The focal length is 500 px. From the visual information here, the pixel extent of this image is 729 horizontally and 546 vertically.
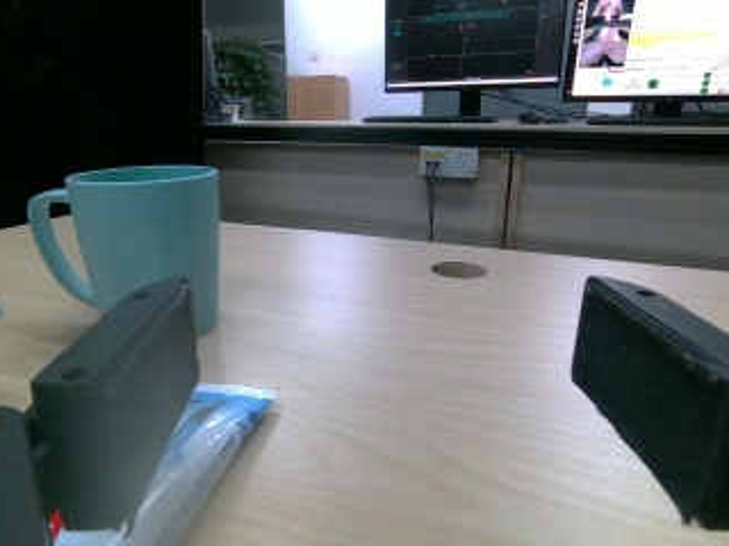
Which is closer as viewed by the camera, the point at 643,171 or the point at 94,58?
the point at 94,58

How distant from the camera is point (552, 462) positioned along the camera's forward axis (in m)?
0.204

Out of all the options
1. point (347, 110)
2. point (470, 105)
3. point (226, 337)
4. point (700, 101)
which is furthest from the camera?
point (347, 110)

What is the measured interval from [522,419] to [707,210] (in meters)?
1.364

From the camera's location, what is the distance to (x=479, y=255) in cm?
48.8

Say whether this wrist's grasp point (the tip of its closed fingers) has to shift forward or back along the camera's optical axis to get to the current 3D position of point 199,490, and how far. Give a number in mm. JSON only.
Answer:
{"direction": "forward", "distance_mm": 57}

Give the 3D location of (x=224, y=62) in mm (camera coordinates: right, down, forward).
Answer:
(-633, -951, 2198)

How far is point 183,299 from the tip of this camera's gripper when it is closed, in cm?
4.3

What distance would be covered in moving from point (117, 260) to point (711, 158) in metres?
1.228

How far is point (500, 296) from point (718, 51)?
1471mm

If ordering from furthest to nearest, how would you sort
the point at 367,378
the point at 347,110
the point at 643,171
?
the point at 347,110, the point at 643,171, the point at 367,378

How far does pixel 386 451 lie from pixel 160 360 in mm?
150

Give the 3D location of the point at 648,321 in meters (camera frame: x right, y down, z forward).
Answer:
(0.046, 0.008, 0.081)

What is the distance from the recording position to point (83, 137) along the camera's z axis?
1146mm

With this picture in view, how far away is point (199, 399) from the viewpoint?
22.6 cm

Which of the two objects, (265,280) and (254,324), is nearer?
(254,324)

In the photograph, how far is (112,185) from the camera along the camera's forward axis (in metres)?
0.254

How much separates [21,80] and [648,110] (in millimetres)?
1719

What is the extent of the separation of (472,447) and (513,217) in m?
1.329

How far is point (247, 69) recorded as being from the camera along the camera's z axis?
2216 millimetres

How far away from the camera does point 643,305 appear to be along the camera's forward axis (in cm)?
8.6

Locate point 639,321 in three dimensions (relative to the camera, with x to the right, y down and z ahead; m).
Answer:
(0.045, 0.008, 0.082)

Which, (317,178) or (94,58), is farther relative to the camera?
(317,178)

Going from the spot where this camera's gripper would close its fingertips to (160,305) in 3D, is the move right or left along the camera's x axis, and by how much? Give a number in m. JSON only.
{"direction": "left", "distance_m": 0.039}

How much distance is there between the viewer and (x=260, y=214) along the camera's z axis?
1.736 metres

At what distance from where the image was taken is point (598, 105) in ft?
5.608

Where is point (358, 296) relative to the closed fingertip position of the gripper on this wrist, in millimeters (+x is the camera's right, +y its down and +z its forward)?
(-9, 12, 268)
